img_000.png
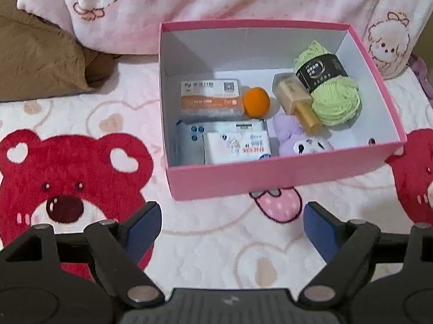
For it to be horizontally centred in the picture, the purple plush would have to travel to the left.
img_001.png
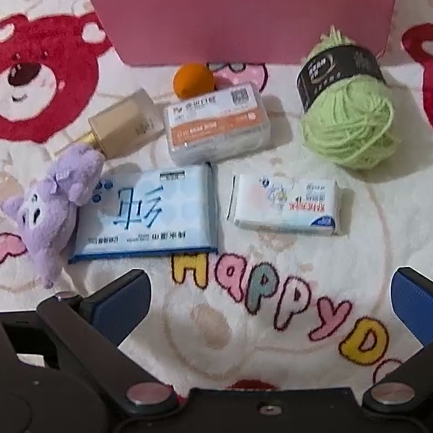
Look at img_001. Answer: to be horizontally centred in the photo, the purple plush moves right.
